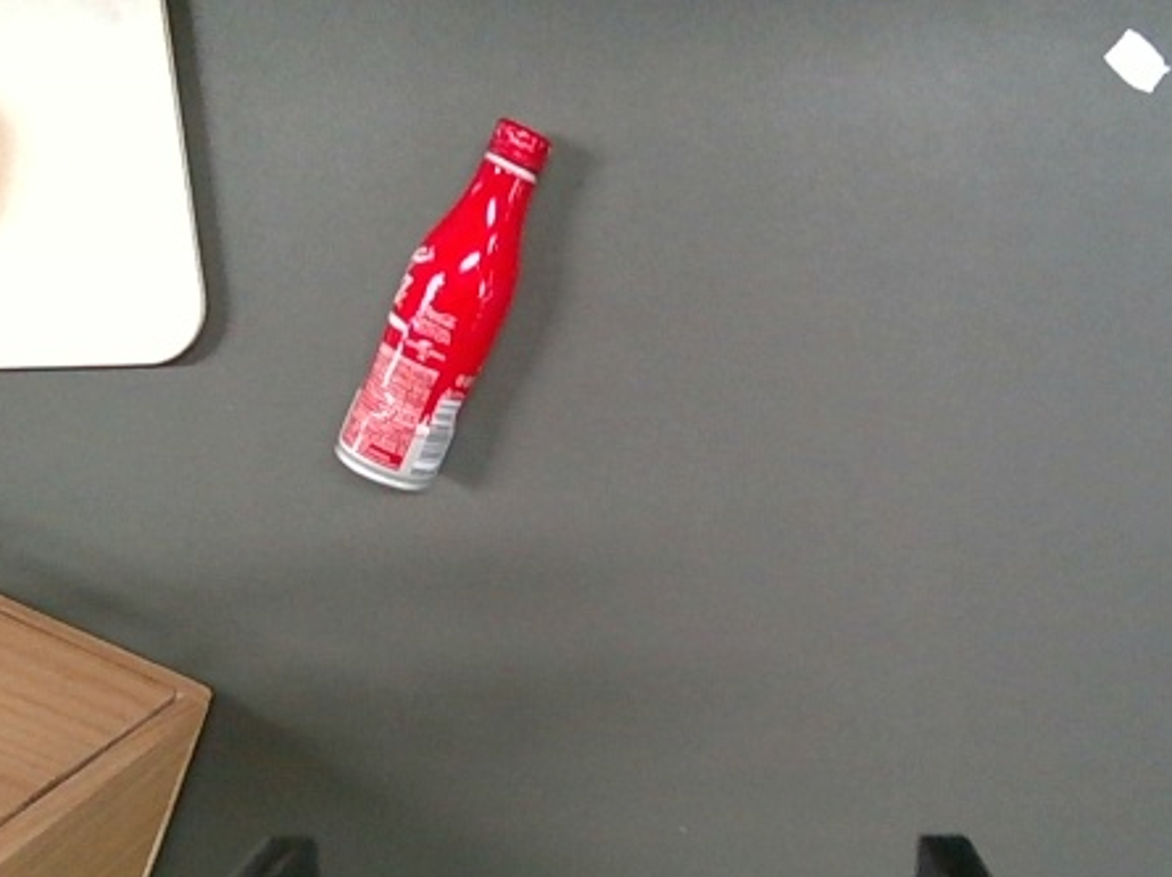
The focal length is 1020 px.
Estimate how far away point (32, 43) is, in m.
0.51
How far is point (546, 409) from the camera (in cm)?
53.9
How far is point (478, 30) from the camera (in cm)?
49.9
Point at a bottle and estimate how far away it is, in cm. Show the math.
Pixel: (462, 275)
Edge pixels: (375, 481), (526, 127)
Apparent size = sqrt((526 - 375)**2 + (481 - 127)**2) = 385 px
Real size ~ 18.5 cm
Depth = focal length * real size / apparent size = 1020 * 18.5 / 385 = 49.0 cm
